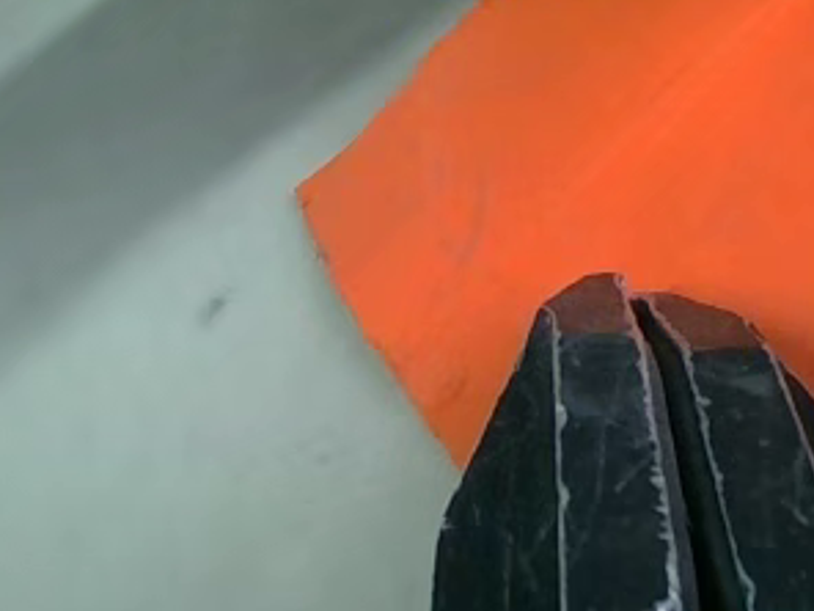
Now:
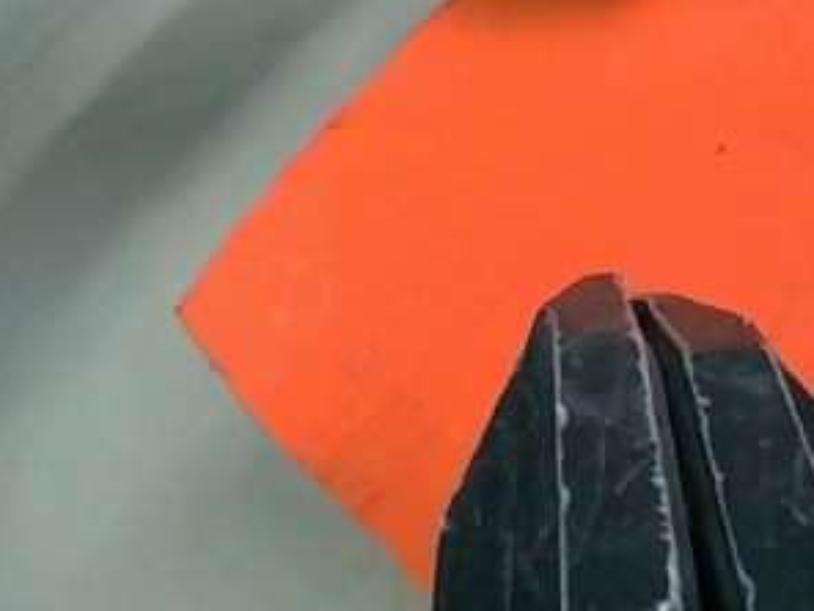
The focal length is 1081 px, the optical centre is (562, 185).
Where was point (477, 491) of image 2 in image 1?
on the gripper
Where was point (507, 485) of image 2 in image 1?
on the gripper
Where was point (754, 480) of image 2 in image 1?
on the gripper
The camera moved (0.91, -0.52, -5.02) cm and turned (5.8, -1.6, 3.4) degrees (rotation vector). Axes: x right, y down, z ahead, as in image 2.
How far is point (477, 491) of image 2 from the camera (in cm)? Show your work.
In image 1: it moves with the camera, so can't triangulate
Depth ≈ 6.8 cm
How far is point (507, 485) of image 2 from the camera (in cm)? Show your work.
In image 1: it moves with the camera, so can't triangulate
Depth ≈ 6.6 cm
